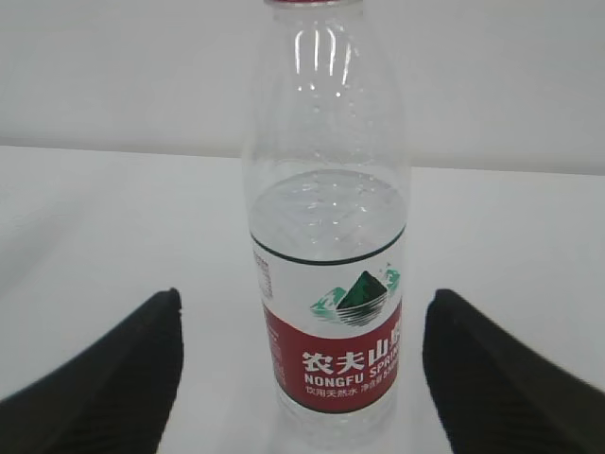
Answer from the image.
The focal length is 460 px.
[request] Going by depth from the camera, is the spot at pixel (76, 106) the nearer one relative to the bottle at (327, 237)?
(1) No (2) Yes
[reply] (1) No
